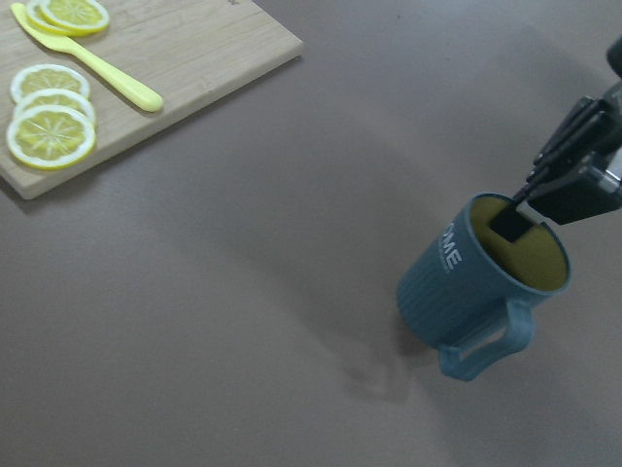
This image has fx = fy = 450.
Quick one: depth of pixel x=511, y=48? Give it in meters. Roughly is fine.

0.67

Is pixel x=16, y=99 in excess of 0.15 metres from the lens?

yes

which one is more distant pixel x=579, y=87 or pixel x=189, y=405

pixel x=579, y=87

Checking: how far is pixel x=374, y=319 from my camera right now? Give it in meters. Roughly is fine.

0.37

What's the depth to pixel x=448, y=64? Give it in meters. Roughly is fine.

0.60

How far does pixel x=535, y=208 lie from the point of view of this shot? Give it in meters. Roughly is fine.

0.29

